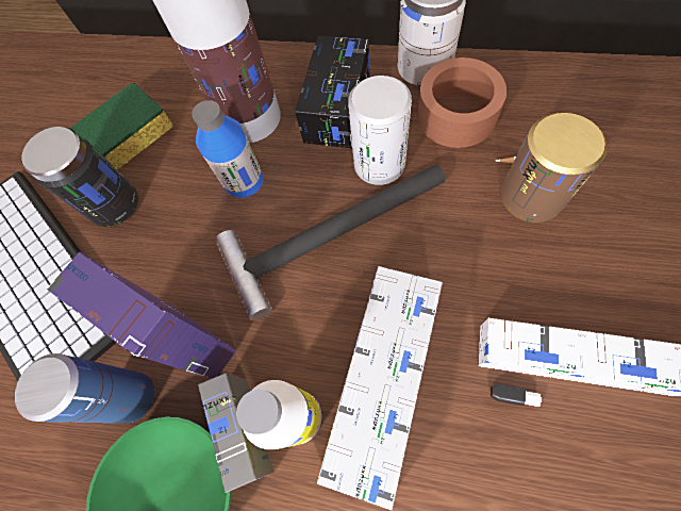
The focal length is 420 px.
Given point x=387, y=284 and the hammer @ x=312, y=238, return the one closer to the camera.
Point x=387, y=284, it seems.
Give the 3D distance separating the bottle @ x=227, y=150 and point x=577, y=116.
Just about 36.5 cm.
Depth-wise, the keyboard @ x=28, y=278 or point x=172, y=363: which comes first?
Point x=172, y=363 is closer.
